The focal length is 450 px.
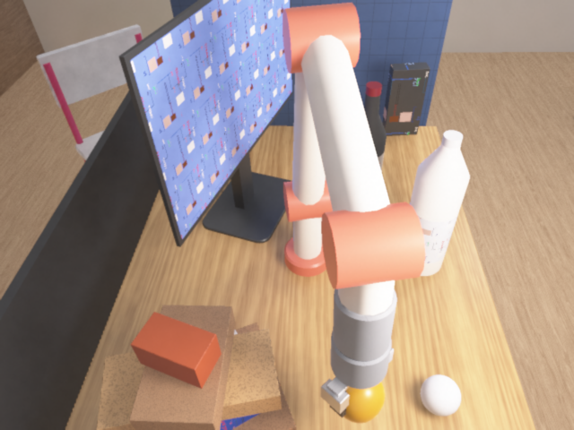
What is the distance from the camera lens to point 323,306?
0.869 meters

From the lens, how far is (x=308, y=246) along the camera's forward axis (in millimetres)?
885

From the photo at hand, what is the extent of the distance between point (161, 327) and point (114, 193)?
0.616 metres

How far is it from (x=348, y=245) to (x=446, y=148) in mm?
422

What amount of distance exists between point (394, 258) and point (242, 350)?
34.5 centimetres

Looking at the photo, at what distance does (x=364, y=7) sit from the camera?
1218mm

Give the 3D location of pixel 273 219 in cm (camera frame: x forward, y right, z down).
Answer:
(103.1, -3.2, 1.1)

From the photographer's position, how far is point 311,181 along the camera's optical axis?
74.0 cm

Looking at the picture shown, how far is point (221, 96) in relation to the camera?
0.805 metres

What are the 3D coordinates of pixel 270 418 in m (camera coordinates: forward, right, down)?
(0.654, -0.024, 0.297)

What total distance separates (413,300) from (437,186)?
0.244m

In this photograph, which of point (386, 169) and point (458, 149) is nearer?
point (458, 149)

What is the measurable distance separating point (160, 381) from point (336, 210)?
0.335m

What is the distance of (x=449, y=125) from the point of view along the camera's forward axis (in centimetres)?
275.4

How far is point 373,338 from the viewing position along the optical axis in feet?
1.540

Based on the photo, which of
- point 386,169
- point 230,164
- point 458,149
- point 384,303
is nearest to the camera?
point 384,303

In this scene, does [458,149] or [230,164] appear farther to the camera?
[230,164]

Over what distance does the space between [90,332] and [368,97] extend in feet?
2.548

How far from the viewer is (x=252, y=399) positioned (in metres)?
0.605

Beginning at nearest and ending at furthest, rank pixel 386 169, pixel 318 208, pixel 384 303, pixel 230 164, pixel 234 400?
pixel 384 303
pixel 234 400
pixel 318 208
pixel 230 164
pixel 386 169

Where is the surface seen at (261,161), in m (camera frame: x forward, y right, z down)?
(1.206, -0.069, -0.143)

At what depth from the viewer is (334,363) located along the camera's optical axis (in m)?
0.530
